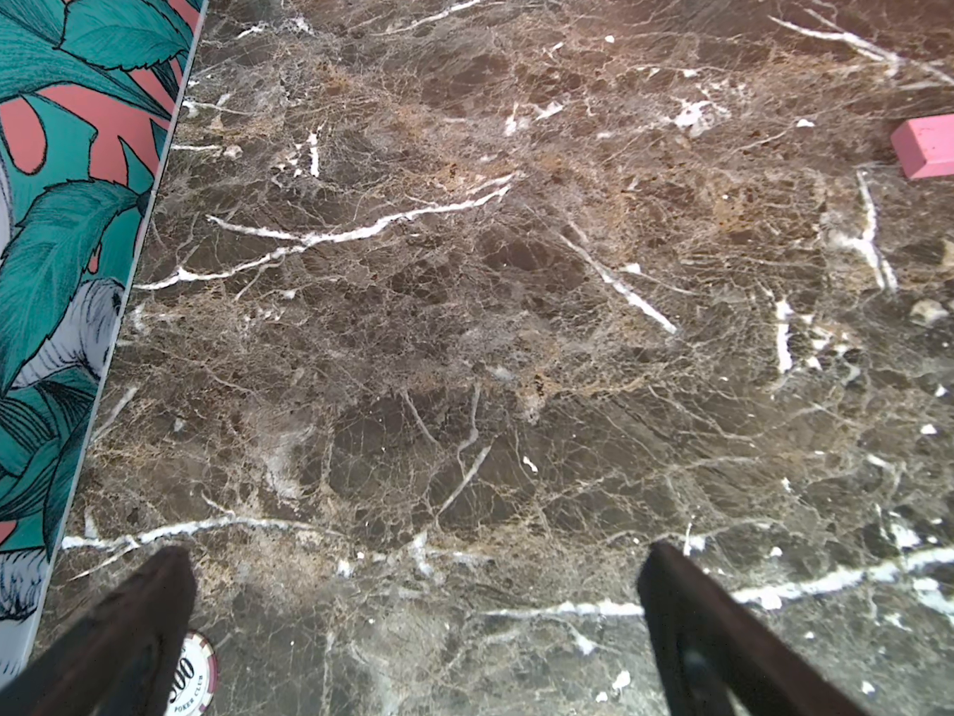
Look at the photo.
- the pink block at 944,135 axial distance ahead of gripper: 21.1 cm.
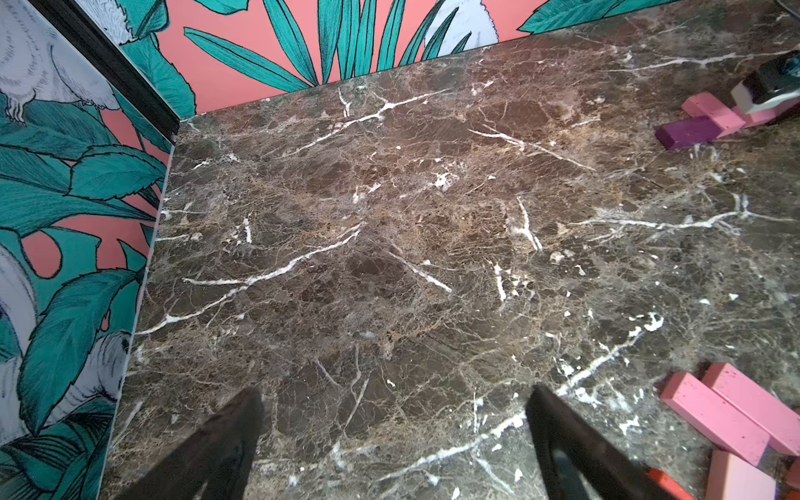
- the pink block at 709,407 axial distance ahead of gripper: 8.6 cm.
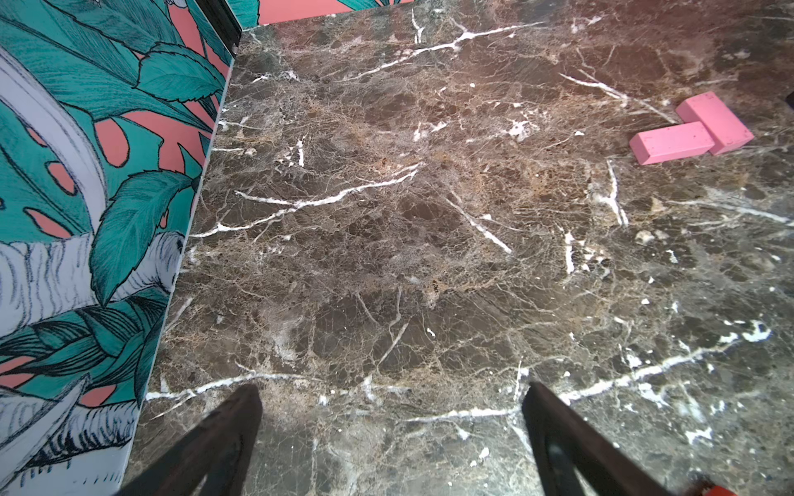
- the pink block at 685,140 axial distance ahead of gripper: 22.7 cm.
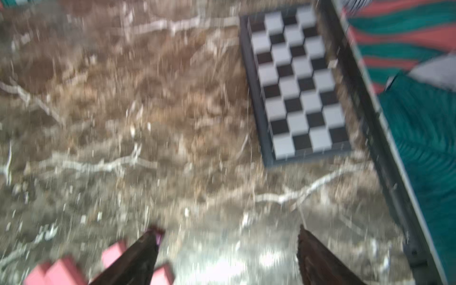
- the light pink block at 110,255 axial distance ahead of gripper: 8.7 cm.
